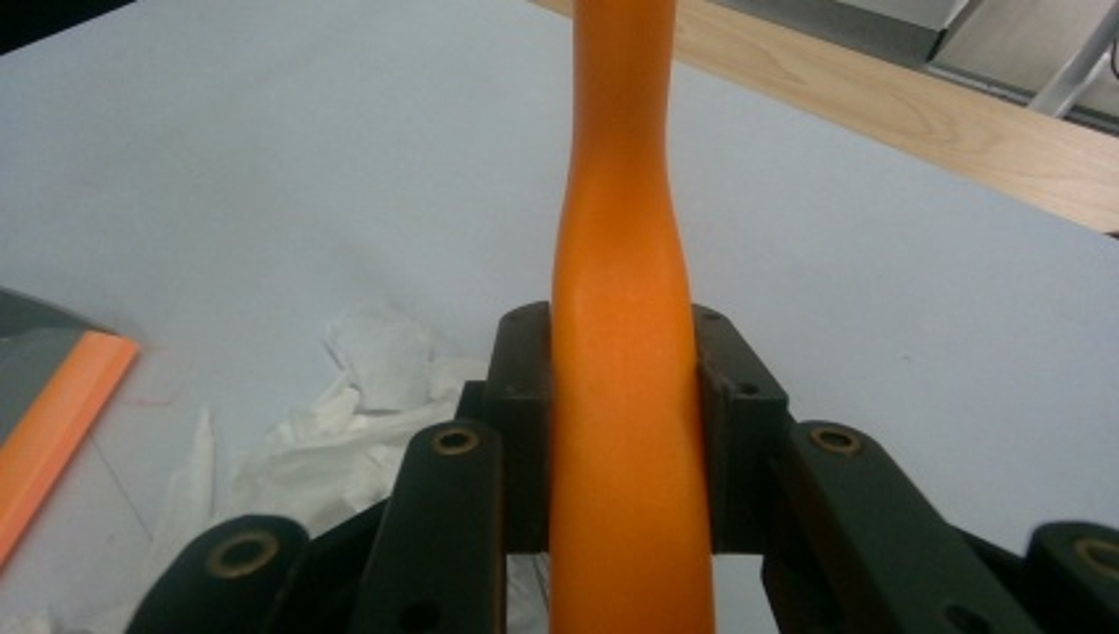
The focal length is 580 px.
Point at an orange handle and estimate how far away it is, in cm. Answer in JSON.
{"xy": [632, 537], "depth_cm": 7.3}
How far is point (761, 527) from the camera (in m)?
0.08
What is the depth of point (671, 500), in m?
0.07
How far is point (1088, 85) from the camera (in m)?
1.30
